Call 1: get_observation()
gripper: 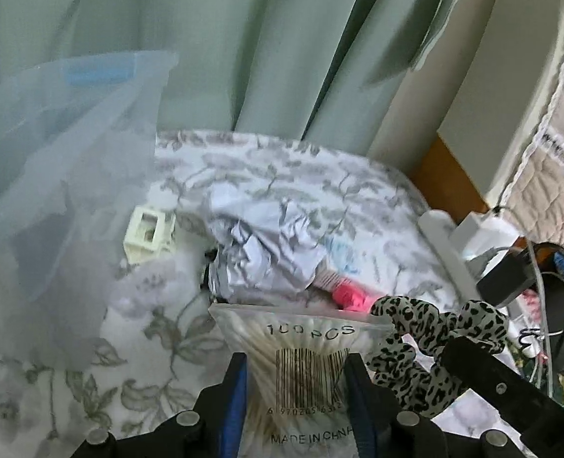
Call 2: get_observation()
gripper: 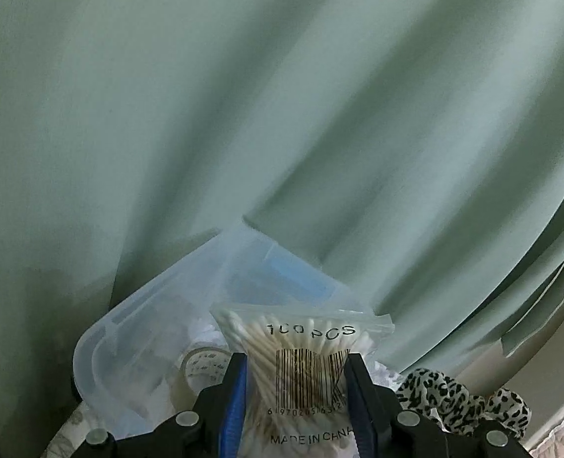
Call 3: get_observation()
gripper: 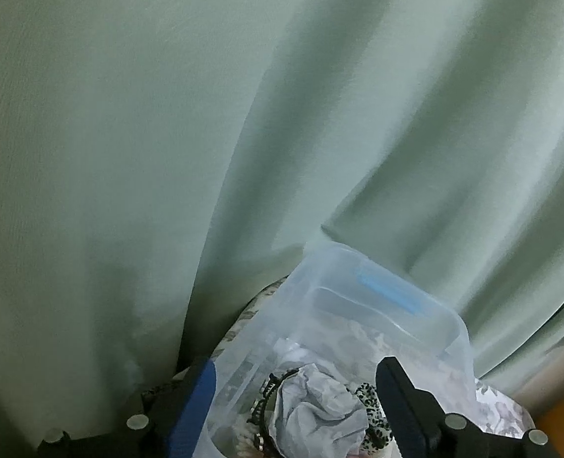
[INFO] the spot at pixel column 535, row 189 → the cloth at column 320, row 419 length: 40.5 centimeters
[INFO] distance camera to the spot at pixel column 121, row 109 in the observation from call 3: 18.6 centimeters
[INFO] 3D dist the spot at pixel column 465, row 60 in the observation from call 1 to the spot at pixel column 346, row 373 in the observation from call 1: 49.4 centimeters
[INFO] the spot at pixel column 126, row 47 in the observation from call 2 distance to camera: 18.9 centimeters
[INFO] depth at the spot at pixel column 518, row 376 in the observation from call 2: 40.9 centimeters
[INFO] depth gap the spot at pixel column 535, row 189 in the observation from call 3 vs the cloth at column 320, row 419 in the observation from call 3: 11.0 centimeters
